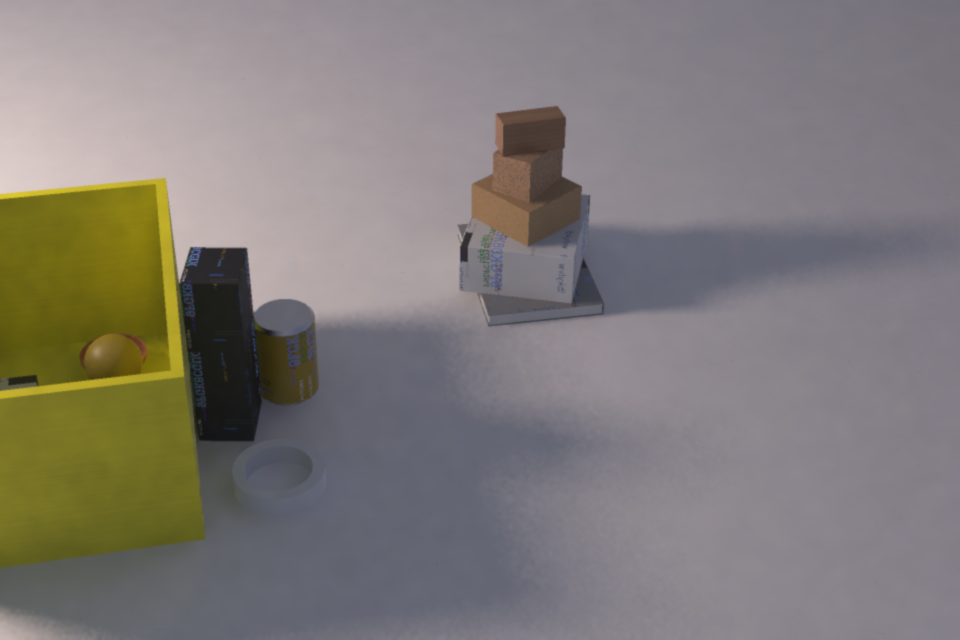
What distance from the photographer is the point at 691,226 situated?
7.020ft

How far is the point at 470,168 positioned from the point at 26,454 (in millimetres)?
961

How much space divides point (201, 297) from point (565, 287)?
0.52 meters

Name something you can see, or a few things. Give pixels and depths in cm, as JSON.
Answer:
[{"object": "block", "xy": [530, 130], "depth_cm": 188.9}]

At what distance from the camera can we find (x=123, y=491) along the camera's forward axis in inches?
60.95

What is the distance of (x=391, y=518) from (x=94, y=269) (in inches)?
20.00

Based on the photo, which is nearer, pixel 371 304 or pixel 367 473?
pixel 367 473

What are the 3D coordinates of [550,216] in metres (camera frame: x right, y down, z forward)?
(0.091, -0.133, 1.933)

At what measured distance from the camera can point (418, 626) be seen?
151.0 cm

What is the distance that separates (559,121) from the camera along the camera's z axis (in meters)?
1.89

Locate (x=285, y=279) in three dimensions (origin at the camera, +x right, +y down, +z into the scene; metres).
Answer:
(-0.262, -0.055, 2.019)

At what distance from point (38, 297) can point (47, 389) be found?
1.344 feet

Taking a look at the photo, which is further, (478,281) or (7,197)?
(478,281)

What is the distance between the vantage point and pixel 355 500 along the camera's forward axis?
166.2 centimetres

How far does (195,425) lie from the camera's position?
1.77 meters

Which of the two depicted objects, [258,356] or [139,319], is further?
[139,319]

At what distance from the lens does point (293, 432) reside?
5.764 feet

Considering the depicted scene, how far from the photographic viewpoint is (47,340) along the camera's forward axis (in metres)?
1.88
